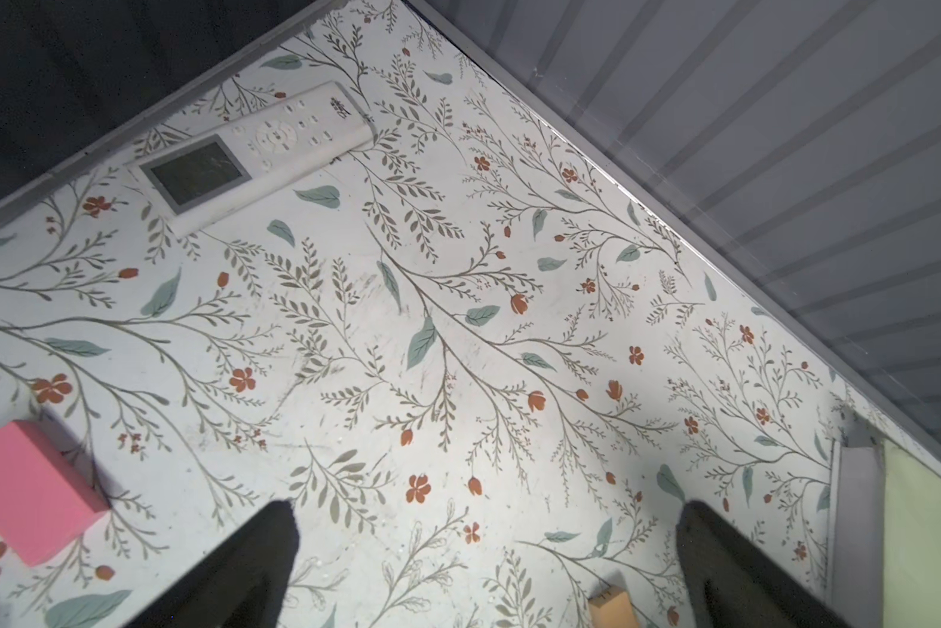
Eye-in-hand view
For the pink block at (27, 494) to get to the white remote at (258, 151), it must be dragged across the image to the right.
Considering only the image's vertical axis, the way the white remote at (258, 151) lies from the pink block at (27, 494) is up.
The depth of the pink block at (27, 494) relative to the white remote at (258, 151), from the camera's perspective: closer.
